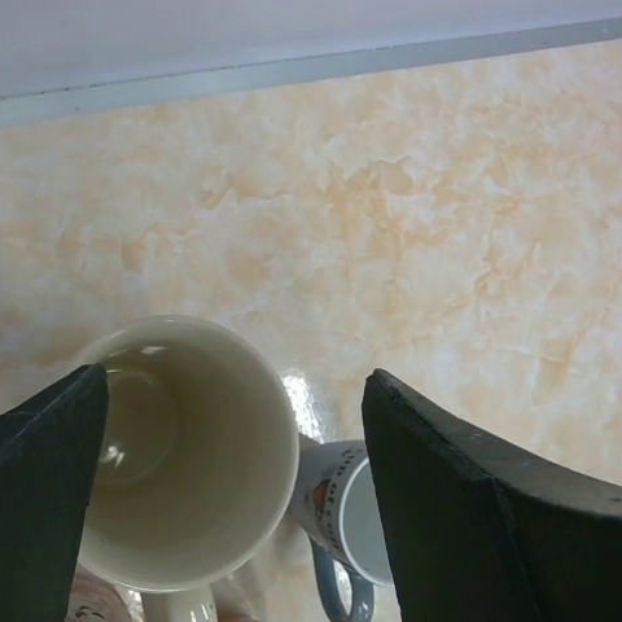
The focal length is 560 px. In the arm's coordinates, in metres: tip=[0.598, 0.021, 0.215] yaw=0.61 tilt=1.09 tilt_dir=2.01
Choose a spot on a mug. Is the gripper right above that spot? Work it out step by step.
Mug: pixel (195, 476)
Going straight down, the gripper lands at: (133, 404)
Offset right in the image ≈ 0.025 m
Offset up in the image ≈ -0.036 m
Image right, in the arm's axes = (cos(yaw), sin(yaw)) = (cos(0.61), sin(0.61)) = (0.820, 0.573)
Image up, in the arm's axes = (-sin(yaw), cos(yaw)) = (-0.573, 0.820)
Move = offset right · image right + offset up · image up = 0.025 · (0.820, 0.573) + (-0.036) · (-0.573, 0.820) = (0.041, -0.015) m
Goal = tip + move = (0.598, 0.021) + (0.041, -0.015) = (0.639, 0.006) m
Distance to move = √(0.041² + (-0.015)²) = 0.044 m
Lined up (within 0.02 m)? 0.044 ≥ 0.02, so no
